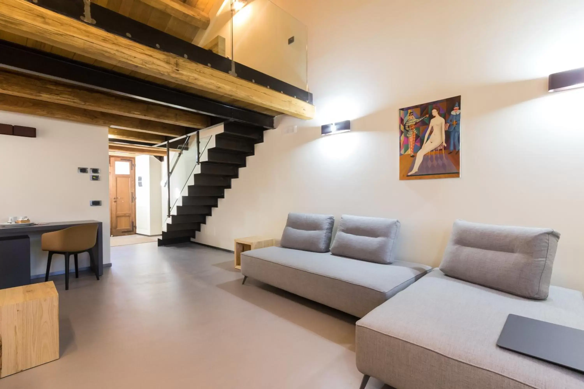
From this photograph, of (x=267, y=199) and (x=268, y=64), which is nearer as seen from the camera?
(x=268, y=64)

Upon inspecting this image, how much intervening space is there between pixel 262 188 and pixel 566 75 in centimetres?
393

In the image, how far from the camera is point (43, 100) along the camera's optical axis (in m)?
3.26

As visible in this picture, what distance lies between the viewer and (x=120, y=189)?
25.7 feet

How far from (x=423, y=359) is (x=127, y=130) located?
616cm

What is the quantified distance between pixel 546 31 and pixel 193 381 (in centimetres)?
386

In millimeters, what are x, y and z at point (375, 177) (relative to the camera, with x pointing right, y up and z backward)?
(1049, 219, -3311)

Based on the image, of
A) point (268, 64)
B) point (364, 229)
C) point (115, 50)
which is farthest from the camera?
point (268, 64)

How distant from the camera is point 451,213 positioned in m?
2.74

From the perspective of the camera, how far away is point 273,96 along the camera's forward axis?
346 cm

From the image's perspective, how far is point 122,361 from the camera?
1895 mm

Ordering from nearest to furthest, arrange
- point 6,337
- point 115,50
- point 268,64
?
point 6,337
point 115,50
point 268,64

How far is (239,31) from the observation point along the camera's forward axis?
3324mm

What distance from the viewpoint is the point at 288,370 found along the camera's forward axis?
180cm

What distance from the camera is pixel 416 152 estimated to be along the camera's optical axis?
2963 mm

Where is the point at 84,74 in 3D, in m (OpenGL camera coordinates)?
(-2.04, 1.18, -2.60)

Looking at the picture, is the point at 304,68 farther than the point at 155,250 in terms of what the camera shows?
No

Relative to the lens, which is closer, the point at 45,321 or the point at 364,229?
the point at 45,321

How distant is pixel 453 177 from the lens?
2.74 m

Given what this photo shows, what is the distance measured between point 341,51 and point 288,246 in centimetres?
281

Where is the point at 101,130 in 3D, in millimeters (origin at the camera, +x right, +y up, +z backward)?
(-3073, 1039, -4250)

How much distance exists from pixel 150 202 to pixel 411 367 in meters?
7.56

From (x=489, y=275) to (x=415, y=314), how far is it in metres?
0.87
